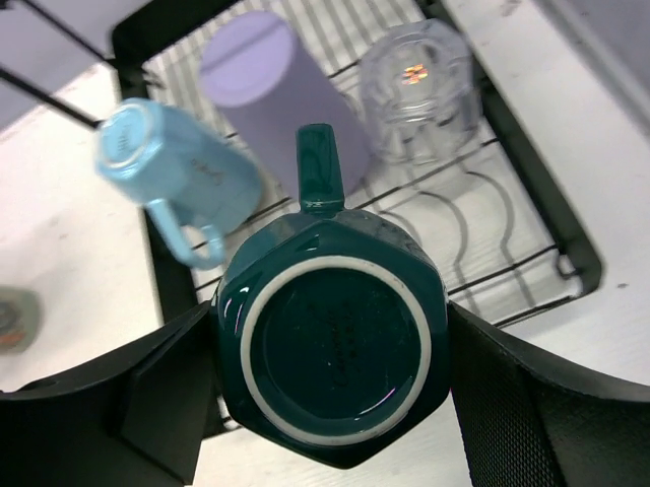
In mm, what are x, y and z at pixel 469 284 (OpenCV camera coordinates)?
(101, 26, 295)

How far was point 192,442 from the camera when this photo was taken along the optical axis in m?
0.116

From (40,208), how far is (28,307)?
0.126 meters

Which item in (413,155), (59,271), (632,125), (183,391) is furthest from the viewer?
(59,271)

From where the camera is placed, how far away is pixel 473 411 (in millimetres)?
111

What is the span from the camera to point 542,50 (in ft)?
1.055

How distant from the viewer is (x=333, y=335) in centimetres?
10.9

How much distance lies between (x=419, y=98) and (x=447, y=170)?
0.103m

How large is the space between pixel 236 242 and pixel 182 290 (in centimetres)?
6.3

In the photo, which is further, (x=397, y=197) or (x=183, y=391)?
(x=397, y=197)

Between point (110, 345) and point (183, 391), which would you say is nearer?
point (183, 391)

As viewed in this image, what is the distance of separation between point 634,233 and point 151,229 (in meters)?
0.361

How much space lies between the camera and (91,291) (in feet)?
1.385

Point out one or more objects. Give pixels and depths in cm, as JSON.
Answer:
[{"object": "dark teal mug", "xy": [336, 349], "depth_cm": 11.0}, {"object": "blue mug", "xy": [174, 174], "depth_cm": 25.8}]

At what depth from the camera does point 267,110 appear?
0.215 metres

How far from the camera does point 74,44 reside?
505mm

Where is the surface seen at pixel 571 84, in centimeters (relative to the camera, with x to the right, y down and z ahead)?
(18.6, -12.9, 30.8)

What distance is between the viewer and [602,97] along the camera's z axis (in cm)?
29.9
